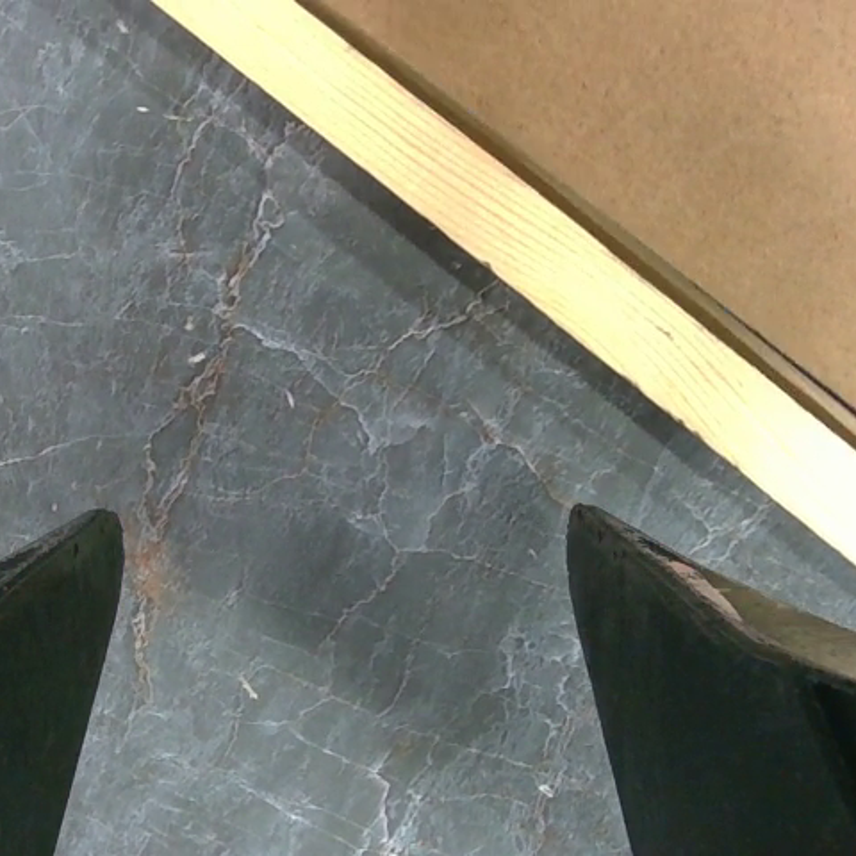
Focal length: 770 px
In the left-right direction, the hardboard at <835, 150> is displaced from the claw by 8.2 centimeters right.
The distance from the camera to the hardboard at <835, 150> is 12.6 centimeters.
